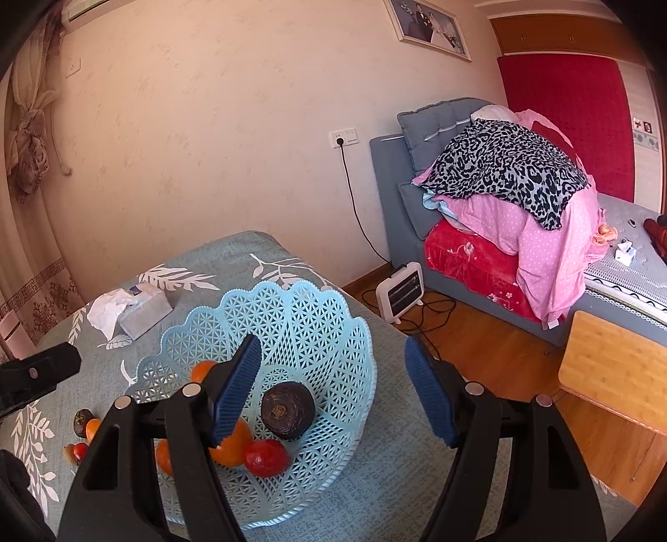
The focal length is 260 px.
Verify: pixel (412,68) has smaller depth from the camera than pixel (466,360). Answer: no
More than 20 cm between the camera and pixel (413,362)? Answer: no
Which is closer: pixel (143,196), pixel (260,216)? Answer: That would be pixel (143,196).
